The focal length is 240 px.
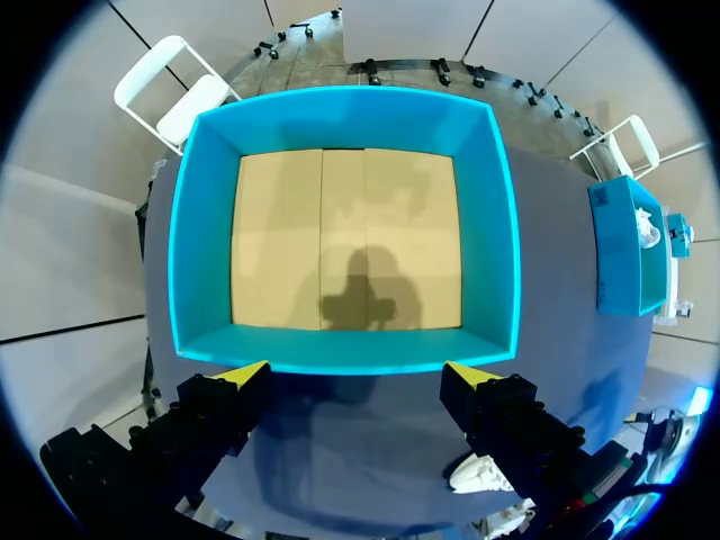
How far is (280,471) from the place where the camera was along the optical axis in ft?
1.110

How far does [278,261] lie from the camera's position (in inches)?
13.27

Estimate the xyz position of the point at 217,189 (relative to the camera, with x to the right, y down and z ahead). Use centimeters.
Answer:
(-20.2, -12.3, 28.3)

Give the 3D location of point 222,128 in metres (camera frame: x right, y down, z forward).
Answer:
(-0.190, -0.204, 0.245)

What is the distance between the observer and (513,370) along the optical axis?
13.56 inches

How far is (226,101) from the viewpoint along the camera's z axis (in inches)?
38.51

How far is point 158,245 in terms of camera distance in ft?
1.118

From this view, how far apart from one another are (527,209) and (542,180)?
96 mm

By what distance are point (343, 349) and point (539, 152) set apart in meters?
1.782

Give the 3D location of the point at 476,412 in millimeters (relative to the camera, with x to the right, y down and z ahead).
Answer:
(42, 49, 68)

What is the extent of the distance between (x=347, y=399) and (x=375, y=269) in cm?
21.0

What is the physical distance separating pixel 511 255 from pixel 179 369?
56.0cm

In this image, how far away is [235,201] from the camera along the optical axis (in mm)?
335

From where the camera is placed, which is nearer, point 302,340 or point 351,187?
point 302,340

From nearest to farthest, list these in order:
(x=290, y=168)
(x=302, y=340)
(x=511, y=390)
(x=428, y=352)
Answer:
(x=511, y=390) < (x=428, y=352) < (x=302, y=340) < (x=290, y=168)

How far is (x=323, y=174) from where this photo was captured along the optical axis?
1.106 ft

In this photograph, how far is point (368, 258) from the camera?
0.338 m

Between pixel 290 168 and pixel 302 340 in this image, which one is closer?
pixel 302 340

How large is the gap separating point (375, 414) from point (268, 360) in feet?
0.745

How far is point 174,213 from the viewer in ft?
0.661

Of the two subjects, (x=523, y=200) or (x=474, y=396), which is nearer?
(x=474, y=396)

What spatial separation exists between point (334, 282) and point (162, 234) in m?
0.357

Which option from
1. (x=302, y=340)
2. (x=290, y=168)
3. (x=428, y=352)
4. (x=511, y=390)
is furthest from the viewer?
(x=290, y=168)
